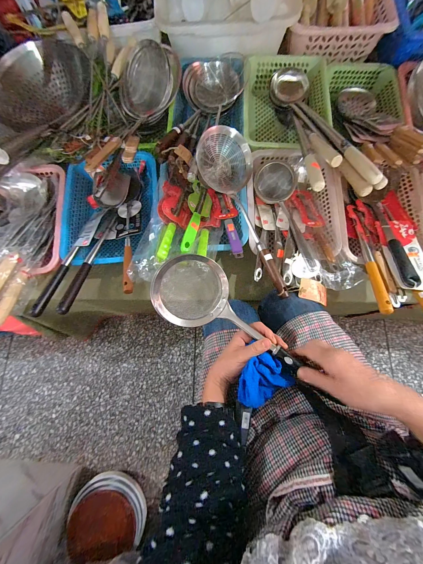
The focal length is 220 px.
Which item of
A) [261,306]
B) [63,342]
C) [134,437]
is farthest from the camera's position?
[63,342]

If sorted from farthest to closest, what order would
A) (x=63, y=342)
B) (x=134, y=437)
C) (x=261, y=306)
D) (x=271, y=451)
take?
1. (x=63, y=342)
2. (x=134, y=437)
3. (x=261, y=306)
4. (x=271, y=451)

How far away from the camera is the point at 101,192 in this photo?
1.885ft

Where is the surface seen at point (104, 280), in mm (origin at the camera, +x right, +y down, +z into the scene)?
(-284, -5, 582)

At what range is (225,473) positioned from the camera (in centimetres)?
30.7

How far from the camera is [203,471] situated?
0.297 m

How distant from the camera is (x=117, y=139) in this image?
0.557 metres

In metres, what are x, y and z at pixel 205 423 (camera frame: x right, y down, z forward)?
(-0.008, 0.213, 0.332)

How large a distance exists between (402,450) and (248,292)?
38.0 centimetres

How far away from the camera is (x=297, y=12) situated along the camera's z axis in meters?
0.595

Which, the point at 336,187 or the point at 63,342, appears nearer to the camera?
the point at 336,187

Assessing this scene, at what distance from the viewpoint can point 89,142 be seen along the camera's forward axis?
1.927ft

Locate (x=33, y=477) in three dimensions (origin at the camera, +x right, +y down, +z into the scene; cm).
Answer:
(-63.3, 69.4, 78.1)

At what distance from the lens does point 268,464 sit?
1.085 feet

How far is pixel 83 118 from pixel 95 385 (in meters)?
0.948

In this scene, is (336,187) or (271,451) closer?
(271,451)

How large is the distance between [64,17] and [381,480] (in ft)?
3.943

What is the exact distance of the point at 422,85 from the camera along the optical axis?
0.565m

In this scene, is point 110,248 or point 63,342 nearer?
point 110,248

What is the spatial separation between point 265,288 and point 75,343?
877 mm

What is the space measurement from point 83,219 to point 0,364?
33.12 inches

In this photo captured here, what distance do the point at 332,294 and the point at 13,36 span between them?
1.249 m

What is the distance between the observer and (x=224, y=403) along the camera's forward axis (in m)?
0.368
